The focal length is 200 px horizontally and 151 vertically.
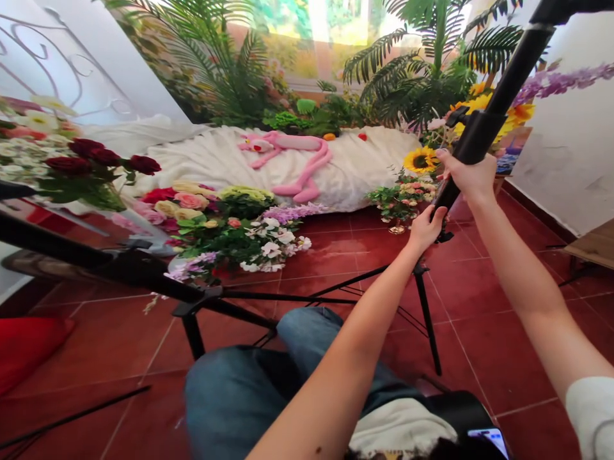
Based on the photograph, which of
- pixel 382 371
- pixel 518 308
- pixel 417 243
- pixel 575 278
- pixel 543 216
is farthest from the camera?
pixel 543 216

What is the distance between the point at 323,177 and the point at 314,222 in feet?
1.651

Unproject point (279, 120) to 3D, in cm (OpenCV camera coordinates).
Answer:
(-21.9, -127.3, 201.7)

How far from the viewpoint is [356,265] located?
4.178ft

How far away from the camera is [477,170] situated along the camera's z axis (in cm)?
22.0

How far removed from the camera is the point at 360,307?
26.0cm

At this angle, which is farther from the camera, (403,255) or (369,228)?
(369,228)

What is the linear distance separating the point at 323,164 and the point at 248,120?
1428mm

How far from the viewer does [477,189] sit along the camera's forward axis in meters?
0.220

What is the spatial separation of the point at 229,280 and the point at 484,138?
1128 mm

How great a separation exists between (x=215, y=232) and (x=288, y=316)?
0.826 m

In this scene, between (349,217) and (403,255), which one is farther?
(349,217)

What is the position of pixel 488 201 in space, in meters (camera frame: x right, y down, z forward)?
(0.238, -0.053, 0.215)

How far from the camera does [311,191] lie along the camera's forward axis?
1351mm

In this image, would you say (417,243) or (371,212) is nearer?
(417,243)

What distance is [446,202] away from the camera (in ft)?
1.003

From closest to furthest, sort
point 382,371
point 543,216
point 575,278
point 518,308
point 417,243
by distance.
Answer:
1. point 518,308
2. point 417,243
3. point 382,371
4. point 575,278
5. point 543,216

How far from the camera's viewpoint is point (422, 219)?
0.356m

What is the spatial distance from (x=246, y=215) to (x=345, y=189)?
608 millimetres

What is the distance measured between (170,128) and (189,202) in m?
1.389

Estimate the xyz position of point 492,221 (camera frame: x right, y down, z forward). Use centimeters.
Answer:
(24.6, -1.6, 21.4)

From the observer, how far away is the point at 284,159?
5.508 feet

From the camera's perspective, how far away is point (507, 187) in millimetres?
1758
